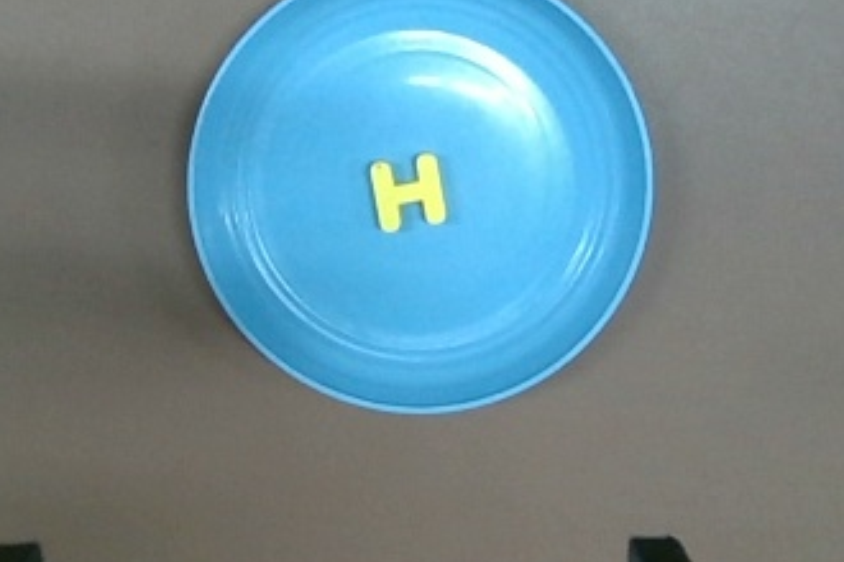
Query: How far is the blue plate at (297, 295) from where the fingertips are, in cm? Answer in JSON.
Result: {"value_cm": 28.5}
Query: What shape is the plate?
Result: The plate is round.
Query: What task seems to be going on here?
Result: Possibly picking up or placing a yellow letter
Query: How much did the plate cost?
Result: I can't tell the plate's price from the photo.
